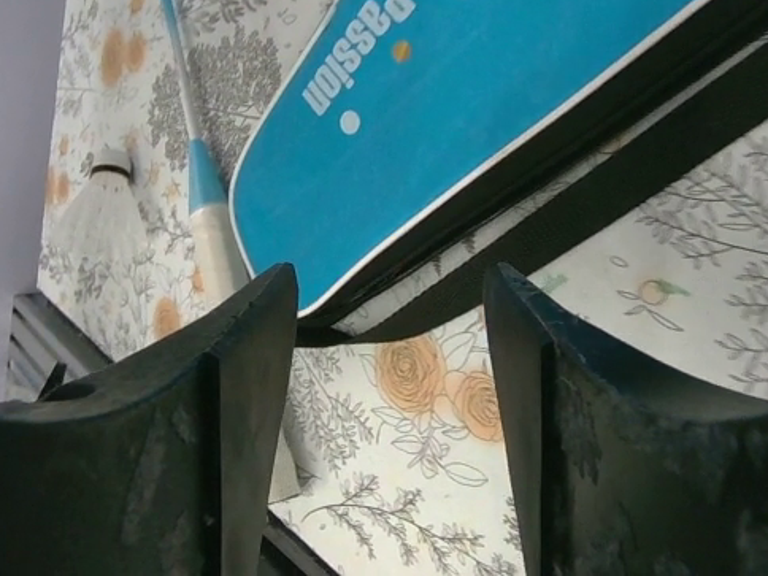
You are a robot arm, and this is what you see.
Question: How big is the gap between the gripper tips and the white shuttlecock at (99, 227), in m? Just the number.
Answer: 0.418

